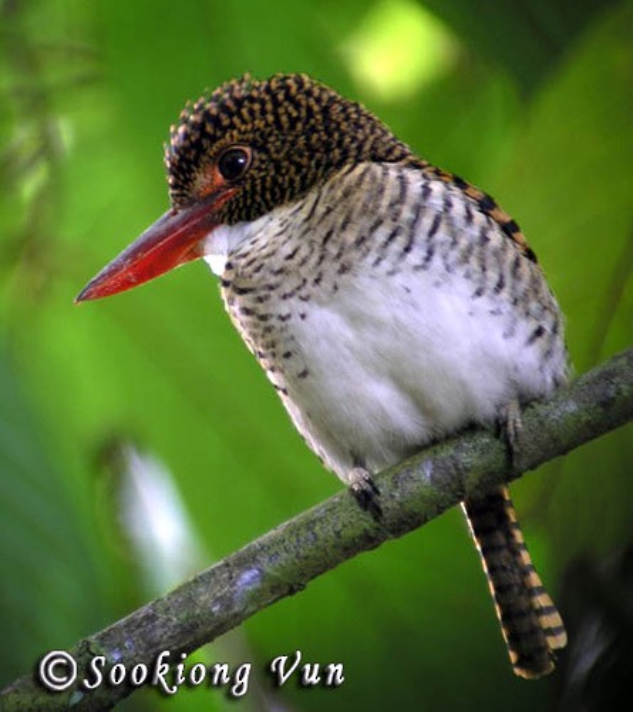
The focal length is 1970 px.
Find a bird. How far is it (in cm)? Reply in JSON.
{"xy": [367, 301], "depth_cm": 46.3}
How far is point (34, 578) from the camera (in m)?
0.331
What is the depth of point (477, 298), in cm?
46.8
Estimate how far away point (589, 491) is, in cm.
36.8
